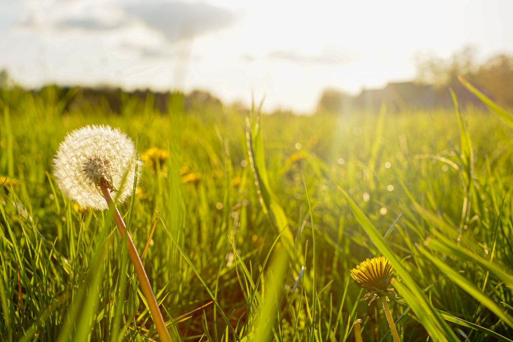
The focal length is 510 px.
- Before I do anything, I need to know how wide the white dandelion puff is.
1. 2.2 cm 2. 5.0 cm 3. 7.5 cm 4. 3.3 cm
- 2
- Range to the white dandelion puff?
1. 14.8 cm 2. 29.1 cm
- 2
